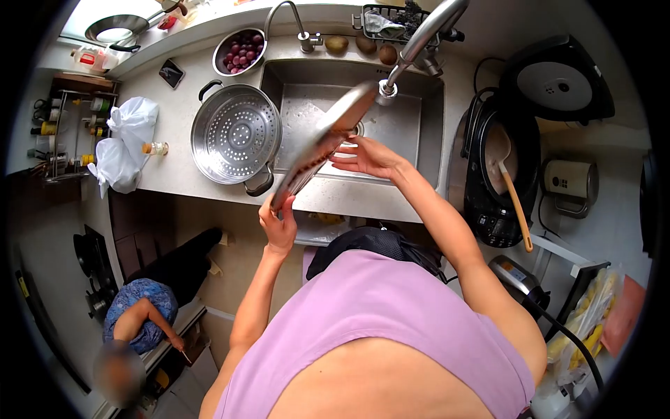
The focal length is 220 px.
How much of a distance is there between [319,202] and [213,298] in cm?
173.2

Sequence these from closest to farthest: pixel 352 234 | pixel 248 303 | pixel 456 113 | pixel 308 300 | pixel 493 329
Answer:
pixel 493 329
pixel 308 300
pixel 248 303
pixel 352 234
pixel 456 113

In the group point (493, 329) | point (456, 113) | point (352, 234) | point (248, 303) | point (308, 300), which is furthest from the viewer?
point (456, 113)

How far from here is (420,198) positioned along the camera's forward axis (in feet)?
1.257

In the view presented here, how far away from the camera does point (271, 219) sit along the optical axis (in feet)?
1.035

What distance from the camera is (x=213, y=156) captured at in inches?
23.11

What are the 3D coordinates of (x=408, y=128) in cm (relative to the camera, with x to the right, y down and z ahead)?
(30.0, -29.1, 74.8)

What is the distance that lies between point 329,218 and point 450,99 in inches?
25.66

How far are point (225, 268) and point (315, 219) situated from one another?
3.693 ft

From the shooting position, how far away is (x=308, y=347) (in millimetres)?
213

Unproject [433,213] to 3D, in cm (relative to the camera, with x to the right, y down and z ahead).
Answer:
(19.1, 1.8, 36.6)

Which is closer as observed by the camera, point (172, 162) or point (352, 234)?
point (352, 234)

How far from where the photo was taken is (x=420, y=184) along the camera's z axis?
15.10 inches

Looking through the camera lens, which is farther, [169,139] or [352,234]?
[169,139]

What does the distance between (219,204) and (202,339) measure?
150.4 cm

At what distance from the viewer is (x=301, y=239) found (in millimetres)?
759

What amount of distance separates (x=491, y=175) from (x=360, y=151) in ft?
1.182

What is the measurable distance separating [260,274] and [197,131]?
0.497 metres

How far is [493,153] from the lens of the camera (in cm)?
43.0

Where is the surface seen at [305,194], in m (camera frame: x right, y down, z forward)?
(-0.070, -0.026, 0.588)

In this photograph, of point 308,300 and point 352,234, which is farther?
point 352,234

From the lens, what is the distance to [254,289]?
1.198 ft

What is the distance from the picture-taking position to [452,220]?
0.344 meters
